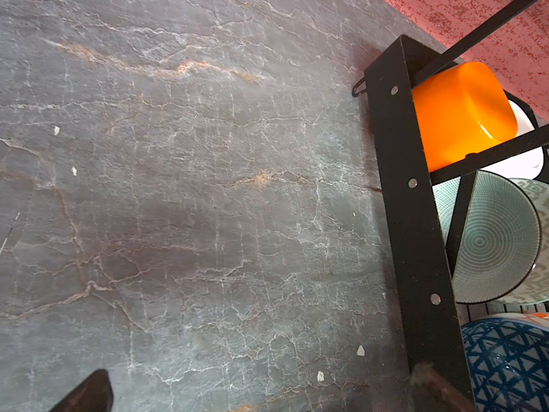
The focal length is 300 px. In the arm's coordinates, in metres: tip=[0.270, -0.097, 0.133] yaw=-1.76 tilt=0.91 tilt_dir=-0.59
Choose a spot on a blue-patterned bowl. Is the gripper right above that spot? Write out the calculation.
Blue-patterned bowl: pixel (538, 391)
Going straight down, the gripper lands at: (173, 356)
Error right in the picture ≈ 0.260 m
Error up in the picture ≈ -0.029 m
Picture right, in the arm's axes = (cos(yaw), sin(yaw)) = (cos(-1.76), sin(-1.76)) = (-0.188, -0.982)
Picture up, in the arm's axes = (-sin(yaw), cos(yaw)) = (0.982, -0.188)
Move = error right × picture right + error up × picture up = 0.260 × (-0.188, -0.982) + (-0.029) × (0.982, -0.188) = (-0.077, -0.250) m
Target = tip + move = (0.270, -0.097) + (-0.077, -0.250) = (0.193, -0.347) m
Length of the move = √((-0.077)² + (-0.250)²) = 0.262 m
Lined up (within 0.02 m)? 0.262 ≥ 0.02, so no
